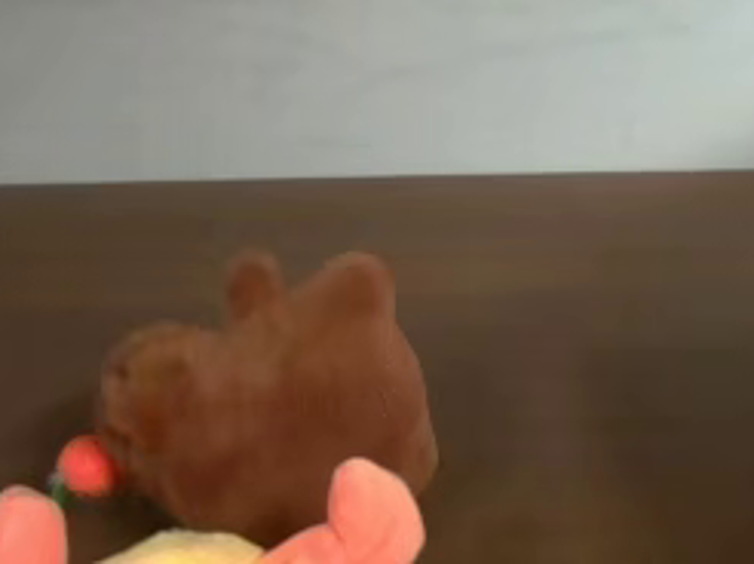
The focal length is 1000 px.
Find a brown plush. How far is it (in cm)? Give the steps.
Position in the image: (252, 403)
Edges: (108, 455), (410, 343)
Span in the image = √((410 - 108)² + (455 - 343)²) = 322 px
Actual span ≈ 11.2 cm
Depth = focal length × actual span / span in the image = 1000 × 11.2 / 322 = 34.8 cm
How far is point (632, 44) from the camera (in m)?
0.600
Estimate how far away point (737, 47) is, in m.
0.608
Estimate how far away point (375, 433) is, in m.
0.327
